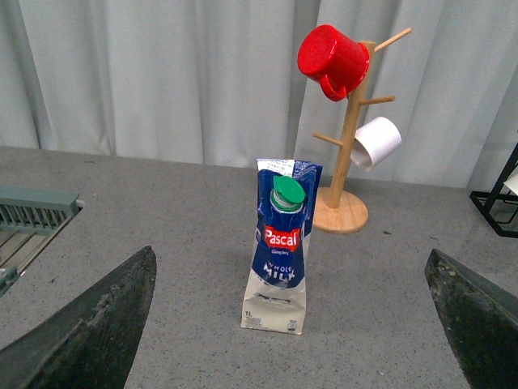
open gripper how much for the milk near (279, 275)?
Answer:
about 5.3 cm
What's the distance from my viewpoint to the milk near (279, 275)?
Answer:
about 30.7 cm
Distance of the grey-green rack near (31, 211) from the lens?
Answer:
about 60.2 cm
